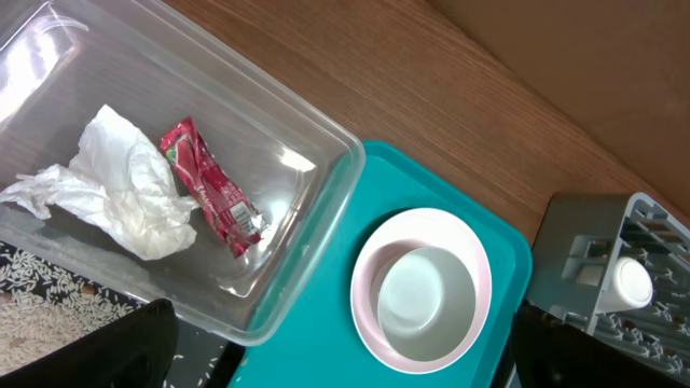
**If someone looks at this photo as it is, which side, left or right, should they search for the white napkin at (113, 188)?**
left

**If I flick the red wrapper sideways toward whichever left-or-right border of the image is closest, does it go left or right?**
left

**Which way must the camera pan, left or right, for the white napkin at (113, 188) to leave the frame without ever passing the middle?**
right

